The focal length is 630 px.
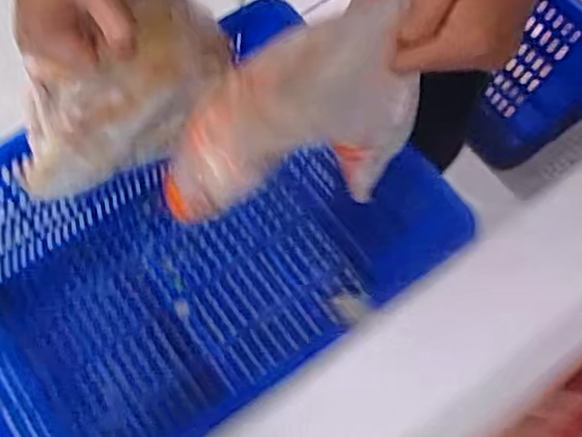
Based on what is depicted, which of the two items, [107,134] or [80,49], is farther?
[107,134]

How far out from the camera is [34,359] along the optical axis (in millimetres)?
963

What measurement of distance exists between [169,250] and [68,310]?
20.7 cm

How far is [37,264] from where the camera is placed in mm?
998

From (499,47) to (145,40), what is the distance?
237mm

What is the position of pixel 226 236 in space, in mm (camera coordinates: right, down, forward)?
(-120, 33, 1129)

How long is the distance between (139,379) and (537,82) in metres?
0.789

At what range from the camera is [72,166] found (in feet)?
1.721

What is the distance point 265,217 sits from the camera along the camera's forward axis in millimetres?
1147

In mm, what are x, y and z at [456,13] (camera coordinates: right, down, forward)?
(86, -112, 373)

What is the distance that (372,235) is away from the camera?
0.998 metres

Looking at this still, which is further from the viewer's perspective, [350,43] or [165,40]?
[165,40]

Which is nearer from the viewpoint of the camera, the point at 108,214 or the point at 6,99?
the point at 108,214

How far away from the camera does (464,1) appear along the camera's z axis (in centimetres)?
37.0

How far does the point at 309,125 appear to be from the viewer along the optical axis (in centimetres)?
38.2

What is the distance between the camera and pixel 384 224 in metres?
0.966

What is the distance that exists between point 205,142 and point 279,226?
2.197 feet

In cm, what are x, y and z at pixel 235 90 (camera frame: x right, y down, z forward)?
(-4.2, -9.1, 45.4)

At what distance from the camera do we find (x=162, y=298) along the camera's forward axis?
108.3 centimetres

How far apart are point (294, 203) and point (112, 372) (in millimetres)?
428

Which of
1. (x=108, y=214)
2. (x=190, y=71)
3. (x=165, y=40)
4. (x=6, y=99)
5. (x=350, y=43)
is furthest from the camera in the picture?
(x=6, y=99)

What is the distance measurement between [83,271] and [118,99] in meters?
0.650

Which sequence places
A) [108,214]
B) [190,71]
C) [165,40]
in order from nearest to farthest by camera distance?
[165,40] → [190,71] → [108,214]
